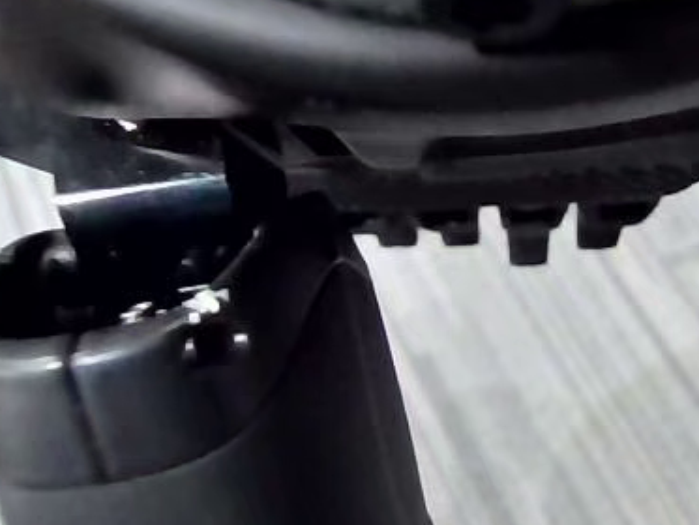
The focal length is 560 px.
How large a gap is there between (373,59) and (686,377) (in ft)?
2.033

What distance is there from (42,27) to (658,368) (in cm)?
63.1

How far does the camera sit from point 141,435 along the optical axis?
50 mm

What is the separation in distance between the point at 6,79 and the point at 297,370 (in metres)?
0.042

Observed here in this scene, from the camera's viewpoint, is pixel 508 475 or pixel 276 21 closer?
pixel 276 21

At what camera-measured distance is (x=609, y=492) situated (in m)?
0.599

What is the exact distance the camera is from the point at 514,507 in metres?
0.669

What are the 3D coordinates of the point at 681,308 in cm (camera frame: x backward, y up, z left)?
(-54.6, -4.7, -34.4)

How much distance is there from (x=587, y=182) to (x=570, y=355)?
60.2cm

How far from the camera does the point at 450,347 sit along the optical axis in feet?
2.316

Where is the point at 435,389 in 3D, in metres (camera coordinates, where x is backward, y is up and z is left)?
(-0.724, -0.165, -0.113)

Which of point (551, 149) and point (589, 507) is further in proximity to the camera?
point (589, 507)

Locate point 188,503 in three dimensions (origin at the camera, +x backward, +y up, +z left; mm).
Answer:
(-52, -21, 14)

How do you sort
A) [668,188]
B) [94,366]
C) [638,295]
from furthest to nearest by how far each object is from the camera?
[638,295] > [668,188] > [94,366]

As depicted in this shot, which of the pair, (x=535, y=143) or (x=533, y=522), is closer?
(x=535, y=143)

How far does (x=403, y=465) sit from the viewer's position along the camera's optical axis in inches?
3.07

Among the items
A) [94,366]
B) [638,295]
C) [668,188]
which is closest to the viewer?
[94,366]

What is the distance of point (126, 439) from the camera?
49 mm

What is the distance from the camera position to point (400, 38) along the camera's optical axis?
52mm

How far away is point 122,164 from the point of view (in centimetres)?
6.4

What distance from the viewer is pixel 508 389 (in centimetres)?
66.3

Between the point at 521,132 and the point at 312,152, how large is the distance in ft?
0.082

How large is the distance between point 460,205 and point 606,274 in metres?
0.573
